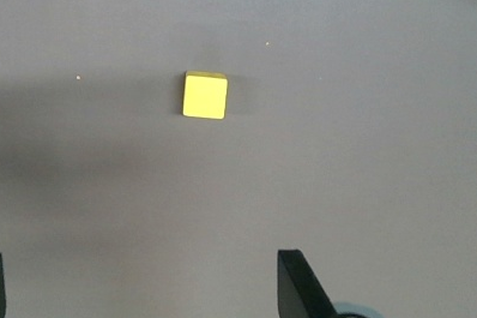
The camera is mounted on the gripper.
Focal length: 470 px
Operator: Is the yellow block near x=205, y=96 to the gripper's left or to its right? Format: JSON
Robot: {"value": "right"}
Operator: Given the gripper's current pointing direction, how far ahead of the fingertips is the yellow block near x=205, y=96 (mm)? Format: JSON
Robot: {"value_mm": 400}
